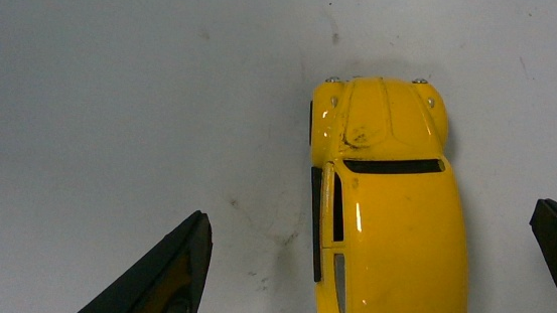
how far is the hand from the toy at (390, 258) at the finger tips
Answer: 14 millimetres
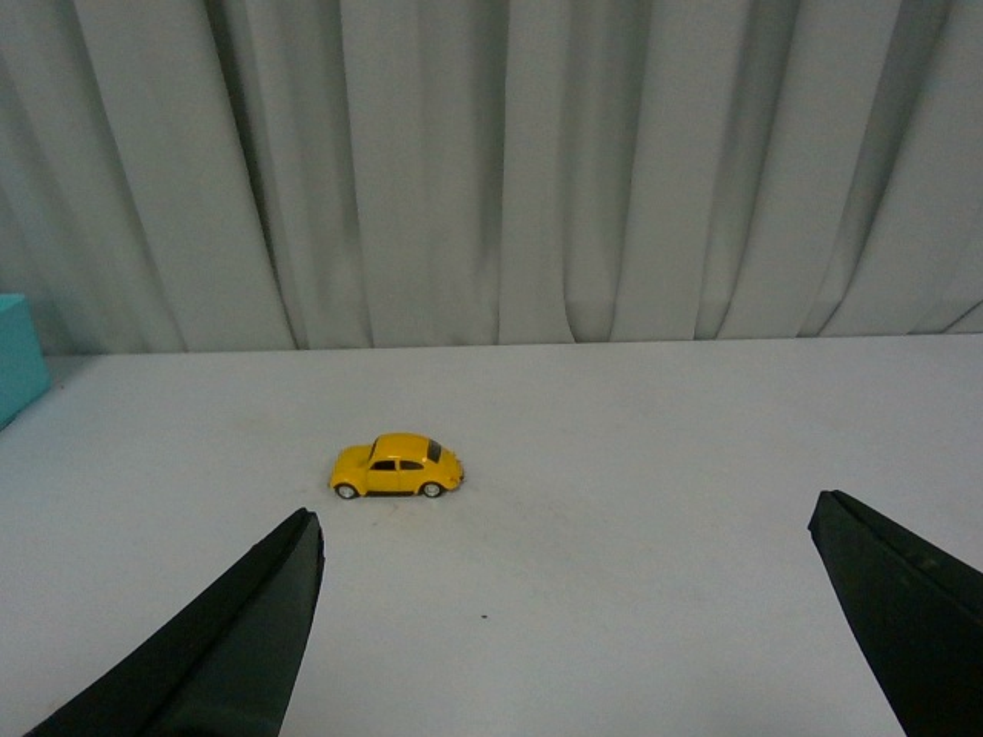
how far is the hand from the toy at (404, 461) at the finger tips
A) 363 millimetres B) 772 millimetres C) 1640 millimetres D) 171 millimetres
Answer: A
